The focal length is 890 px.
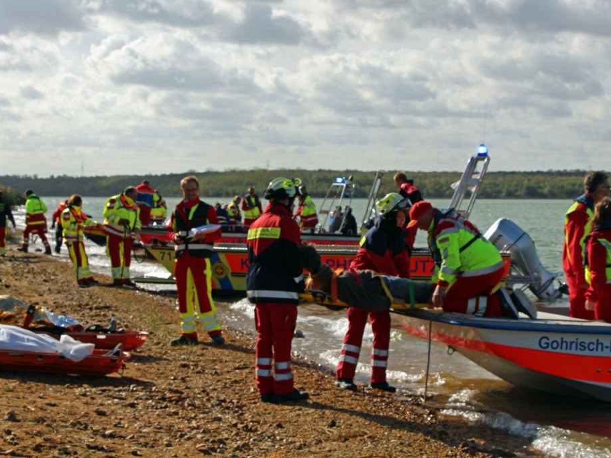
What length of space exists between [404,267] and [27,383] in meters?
3.59

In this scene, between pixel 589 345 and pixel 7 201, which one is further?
pixel 7 201

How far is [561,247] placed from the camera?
36277 millimetres

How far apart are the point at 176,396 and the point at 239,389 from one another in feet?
2.45

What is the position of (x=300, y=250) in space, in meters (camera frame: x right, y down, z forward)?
(-0.04, 0.18, 7.29)

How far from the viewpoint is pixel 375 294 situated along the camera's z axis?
25.9 ft

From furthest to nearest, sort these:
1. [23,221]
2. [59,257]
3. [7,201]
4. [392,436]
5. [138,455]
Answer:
[23,221] > [7,201] > [59,257] > [392,436] > [138,455]

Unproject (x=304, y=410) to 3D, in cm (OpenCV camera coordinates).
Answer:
(-1, 146, 711)

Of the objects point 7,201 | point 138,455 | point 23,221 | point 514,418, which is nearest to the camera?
point 138,455

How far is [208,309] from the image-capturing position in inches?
398

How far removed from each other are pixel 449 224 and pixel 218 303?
850 centimetres

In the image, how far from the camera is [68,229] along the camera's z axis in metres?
17.0

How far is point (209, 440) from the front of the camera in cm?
611

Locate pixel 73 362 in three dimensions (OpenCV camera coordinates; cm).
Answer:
(-197, 113, 753)

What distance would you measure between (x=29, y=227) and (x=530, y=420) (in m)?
19.4

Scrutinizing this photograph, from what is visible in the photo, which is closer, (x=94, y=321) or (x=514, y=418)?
(x=514, y=418)

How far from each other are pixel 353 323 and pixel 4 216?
50.4 ft

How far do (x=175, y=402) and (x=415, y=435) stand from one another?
1923mm

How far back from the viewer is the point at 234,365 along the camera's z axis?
29.4 feet

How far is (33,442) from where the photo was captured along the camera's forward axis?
17.8 ft

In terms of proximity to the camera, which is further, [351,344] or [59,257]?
[59,257]

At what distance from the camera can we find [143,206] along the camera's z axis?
26.2 m

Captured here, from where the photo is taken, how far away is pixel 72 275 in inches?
751
